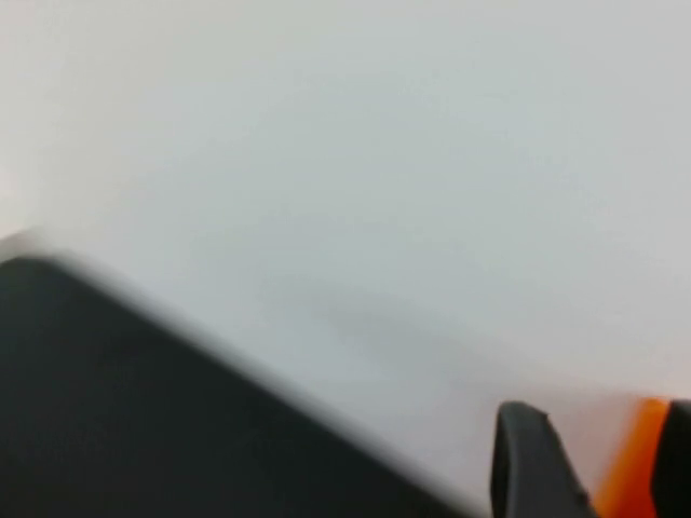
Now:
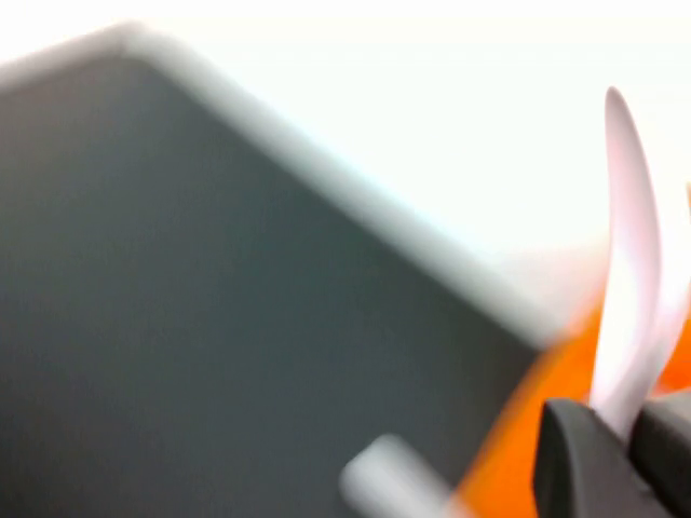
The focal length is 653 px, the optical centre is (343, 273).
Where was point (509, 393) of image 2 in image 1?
out of view
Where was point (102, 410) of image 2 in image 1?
out of view
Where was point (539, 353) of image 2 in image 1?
out of view
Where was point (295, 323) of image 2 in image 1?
out of view
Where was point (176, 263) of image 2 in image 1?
out of view
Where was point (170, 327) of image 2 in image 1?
out of view
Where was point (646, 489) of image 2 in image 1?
on the gripper
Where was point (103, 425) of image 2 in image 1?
out of view
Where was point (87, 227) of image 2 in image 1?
out of view
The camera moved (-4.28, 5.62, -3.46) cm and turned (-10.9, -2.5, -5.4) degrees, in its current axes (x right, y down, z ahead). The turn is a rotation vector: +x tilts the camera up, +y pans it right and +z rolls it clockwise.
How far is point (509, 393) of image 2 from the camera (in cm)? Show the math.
Match in image 1: out of view, so can't triangulate
Estimated depth ≈ 35.4 cm
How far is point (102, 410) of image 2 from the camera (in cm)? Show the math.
Match in image 1: out of view, so can't triangulate
Estimated depth ≈ 31.2 cm
